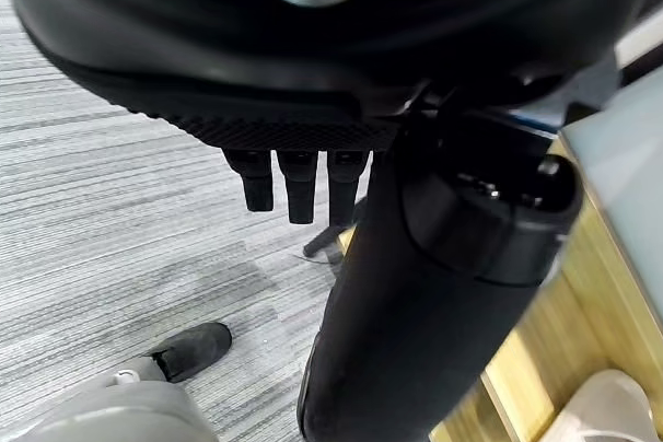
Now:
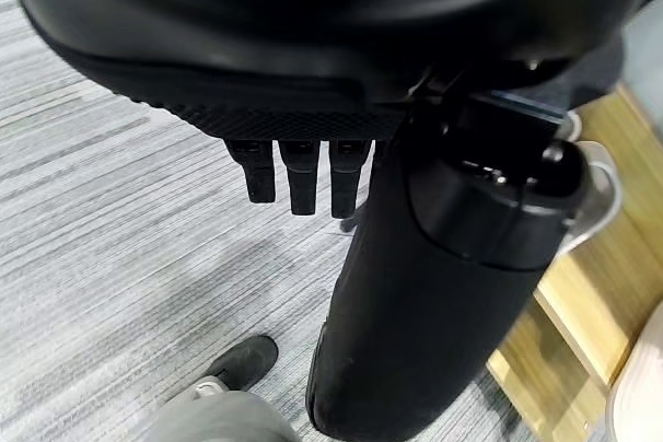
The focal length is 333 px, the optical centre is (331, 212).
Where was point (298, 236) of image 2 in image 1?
[258, 251]
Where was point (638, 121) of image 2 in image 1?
[586, 198]
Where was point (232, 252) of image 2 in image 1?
[186, 253]
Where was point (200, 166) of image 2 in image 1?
[177, 165]
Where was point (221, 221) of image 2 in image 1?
[183, 221]
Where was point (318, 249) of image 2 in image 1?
[277, 268]
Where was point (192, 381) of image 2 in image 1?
[107, 379]
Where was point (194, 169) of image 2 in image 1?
[169, 165]
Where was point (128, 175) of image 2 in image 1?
[102, 157]
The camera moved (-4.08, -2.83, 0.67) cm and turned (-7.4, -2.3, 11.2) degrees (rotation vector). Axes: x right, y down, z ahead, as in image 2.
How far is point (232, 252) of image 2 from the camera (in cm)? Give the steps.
In image 1: (186, 253)
Lens distortion: small
Without the rotation = (186, 253) rotated by (7.4, 2.3, -11.2) degrees = (209, 235)
Shift in x = 209 - 232 = -23 px
Pixels from centre = 209 - 331 = -122 px
Depth = (focal length * move right - pixels from centre * move ahead) / shift = (333 * (-4.08) - (-122) * 0.67) / (-23) = (-1358.64 - (-81.74)) / (-23) = -1276.9 / (-23) = 55.5 cm
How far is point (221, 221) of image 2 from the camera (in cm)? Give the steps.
In image 1: (183, 221)
Lens distortion: small
Without the rotation = (183, 221) rotated by (7.4, 2.3, -11.2) degrees = (199, 205)
Shift in x = 199 - 221 = -22 px
Pixels from centre = 199 - 331 = -132 px
Depth = (focal length * move right - pixels from centre * move ahead) / shift = (333 * (-4.08) - (-132) * 0.67) / (-22) = (-1358.64 - (-88.44)) / (-22) = -1270.2 / (-22) = 57.7 cm
